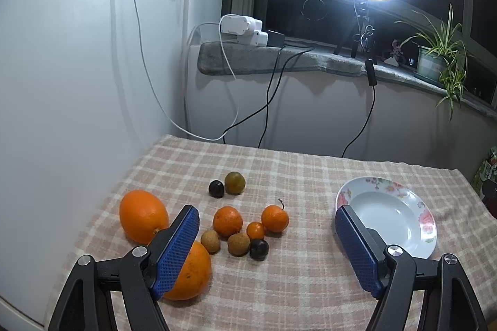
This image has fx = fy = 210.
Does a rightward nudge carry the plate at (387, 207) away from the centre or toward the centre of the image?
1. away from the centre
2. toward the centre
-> 1
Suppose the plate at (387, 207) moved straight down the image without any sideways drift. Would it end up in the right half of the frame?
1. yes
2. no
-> 1
